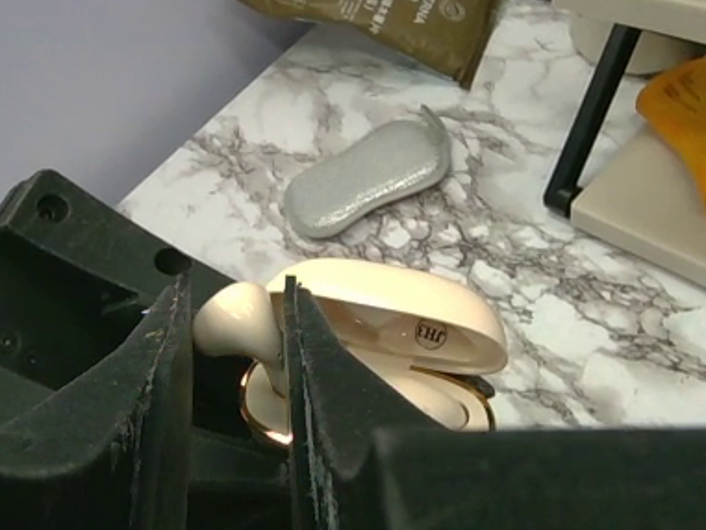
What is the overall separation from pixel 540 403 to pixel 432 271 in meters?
0.138

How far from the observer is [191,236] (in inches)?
27.45

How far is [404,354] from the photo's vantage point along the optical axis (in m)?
0.160

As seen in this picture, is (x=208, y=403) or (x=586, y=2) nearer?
(x=208, y=403)

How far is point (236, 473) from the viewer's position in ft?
0.520

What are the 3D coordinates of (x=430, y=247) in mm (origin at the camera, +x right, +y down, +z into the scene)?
(63, -15, 616)

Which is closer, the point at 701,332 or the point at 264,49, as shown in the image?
the point at 701,332

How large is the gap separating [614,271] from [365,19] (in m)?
0.332

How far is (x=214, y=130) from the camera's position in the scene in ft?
2.576

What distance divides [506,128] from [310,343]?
591mm

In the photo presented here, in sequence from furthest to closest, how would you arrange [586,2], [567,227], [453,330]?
[567,227] > [586,2] > [453,330]

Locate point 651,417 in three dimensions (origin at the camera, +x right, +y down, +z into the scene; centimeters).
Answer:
(18.8, 9.6, 49.1)

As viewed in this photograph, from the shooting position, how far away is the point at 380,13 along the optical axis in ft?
2.307

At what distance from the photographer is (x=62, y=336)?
174 millimetres

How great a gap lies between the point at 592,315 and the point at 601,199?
0.089 m

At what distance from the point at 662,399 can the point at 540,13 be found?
427 mm

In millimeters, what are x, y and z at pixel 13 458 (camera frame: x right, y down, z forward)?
(-32, 18, 67)

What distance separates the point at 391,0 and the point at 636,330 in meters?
0.388

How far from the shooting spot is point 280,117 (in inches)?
30.18

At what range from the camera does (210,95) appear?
2.719ft

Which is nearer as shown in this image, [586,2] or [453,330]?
[453,330]

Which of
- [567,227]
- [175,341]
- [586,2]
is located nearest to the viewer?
[175,341]

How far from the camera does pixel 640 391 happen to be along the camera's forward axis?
1.650 ft
